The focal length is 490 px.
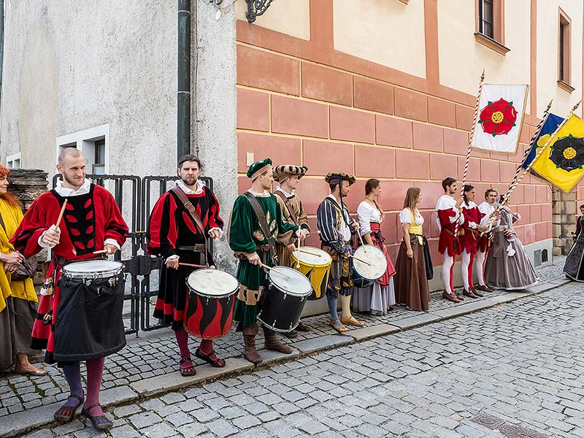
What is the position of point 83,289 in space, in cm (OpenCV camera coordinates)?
(-127, 43, 295)

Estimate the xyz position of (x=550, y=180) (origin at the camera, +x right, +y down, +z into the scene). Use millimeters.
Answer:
(4184, -620, 7921)

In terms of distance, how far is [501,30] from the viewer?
9847 millimetres

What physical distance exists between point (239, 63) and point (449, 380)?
3838 mm

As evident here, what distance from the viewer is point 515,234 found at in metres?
8.48

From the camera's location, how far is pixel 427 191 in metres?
8.02

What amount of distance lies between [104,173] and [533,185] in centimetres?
954

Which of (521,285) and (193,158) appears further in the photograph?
(521,285)

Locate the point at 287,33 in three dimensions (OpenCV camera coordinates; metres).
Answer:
(-0.06, -2.24, 5.87)

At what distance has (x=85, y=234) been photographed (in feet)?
10.7

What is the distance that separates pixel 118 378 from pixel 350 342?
2346 mm

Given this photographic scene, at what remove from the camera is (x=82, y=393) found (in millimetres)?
3282

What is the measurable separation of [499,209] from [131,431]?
6696mm

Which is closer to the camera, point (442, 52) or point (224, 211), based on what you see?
point (224, 211)

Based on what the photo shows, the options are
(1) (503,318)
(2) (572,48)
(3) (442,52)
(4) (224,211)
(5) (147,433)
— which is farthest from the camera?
(2) (572,48)

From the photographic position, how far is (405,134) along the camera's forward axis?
7.58 meters

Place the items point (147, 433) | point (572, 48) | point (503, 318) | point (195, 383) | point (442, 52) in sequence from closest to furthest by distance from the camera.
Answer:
point (147, 433) → point (195, 383) → point (503, 318) → point (442, 52) → point (572, 48)

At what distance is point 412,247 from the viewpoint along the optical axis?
21.9 feet

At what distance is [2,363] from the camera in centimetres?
376

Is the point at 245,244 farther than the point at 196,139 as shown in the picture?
No

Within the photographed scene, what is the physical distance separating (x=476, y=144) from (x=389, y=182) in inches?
75.6

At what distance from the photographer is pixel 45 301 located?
125 inches

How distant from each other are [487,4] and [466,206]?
486 cm
